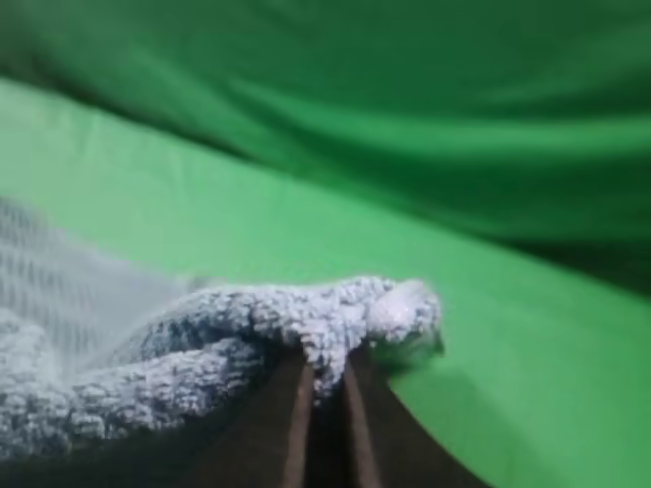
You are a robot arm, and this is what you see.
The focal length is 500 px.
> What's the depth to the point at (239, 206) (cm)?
54.0 centimeters, roughly.
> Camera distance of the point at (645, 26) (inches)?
Roughly 11.9 inches.
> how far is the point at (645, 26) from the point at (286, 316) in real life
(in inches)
Straight line: 12.1 inches.
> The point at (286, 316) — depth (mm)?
I'd say 119 millimeters.
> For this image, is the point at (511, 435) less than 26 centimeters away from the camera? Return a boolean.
False
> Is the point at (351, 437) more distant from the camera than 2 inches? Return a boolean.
True
